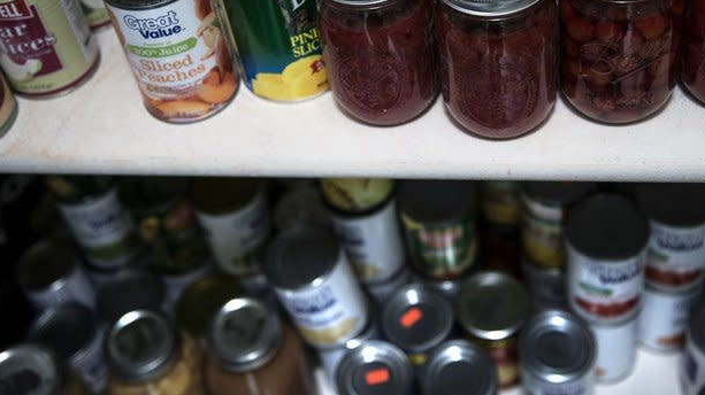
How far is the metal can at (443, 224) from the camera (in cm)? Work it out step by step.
Edge pixels: (437, 180), (437, 280)
Real size ≈ 14.2 cm
Size in the image = 280 - 180 = 100 px
Focal length ≈ 870 px
Depth = focal length × real size / size in the image = 870 × 14.2 / 100 = 123.5 cm
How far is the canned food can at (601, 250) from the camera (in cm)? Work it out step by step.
Edge pixels: (610, 193), (596, 321)
Real size ≈ 17.2 cm
Size in the image = √((610 - 596)² + (321 - 193)²) = 129 px
Depth = focal length × real size / size in the image = 870 × 17.2 / 129 = 116.0 cm
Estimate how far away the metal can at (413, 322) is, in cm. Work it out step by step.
Edge pixels: (380, 318), (454, 318)
Real size ≈ 10.5 cm
Size in the image = 454 - 380 = 74 px
Depth = focal length × real size / size in the image = 870 × 10.5 / 74 = 123.4 cm
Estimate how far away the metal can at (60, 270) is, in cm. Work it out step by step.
Edge pixels: (16, 278), (90, 278)
Real size ≈ 11.3 cm
Size in the image = 90 - 16 = 74 px
Depth = focal length × real size / size in the image = 870 × 11.3 / 74 = 132.9 cm
